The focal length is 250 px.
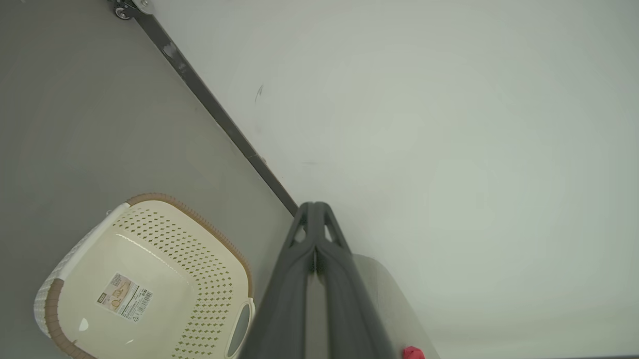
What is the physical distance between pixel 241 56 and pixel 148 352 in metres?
0.720

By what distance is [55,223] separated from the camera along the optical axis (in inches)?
15.49

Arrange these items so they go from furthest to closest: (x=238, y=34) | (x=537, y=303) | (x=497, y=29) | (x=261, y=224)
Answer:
(x=537, y=303) > (x=261, y=224) > (x=238, y=34) > (x=497, y=29)

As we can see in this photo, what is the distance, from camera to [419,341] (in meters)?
0.746

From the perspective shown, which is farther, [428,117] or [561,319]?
[561,319]

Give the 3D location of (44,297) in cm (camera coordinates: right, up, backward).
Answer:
(-30.8, -13.1, -25.3)

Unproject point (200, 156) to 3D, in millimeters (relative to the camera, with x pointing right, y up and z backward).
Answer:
(-342, 66, -717)

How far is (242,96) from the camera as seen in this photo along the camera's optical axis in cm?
76.3

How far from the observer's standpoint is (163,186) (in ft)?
1.928

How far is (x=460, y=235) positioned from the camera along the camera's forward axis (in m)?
0.979

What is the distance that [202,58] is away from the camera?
0.710 metres

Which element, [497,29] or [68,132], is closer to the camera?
[68,132]

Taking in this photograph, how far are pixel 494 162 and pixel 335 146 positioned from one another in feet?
1.624

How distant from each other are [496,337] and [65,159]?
2132mm

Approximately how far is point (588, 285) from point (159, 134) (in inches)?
69.78

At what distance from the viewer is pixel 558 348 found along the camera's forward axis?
144.8 cm

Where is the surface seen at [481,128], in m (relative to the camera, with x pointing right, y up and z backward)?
(0.459, 0.145, -0.708)

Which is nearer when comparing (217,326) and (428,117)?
(217,326)

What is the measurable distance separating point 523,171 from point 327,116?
631 millimetres

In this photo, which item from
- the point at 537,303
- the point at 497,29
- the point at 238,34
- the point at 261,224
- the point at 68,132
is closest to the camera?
the point at 68,132

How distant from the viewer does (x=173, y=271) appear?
1.757 ft

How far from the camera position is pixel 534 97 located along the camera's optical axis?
2.078ft

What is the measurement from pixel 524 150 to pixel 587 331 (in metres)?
1.440
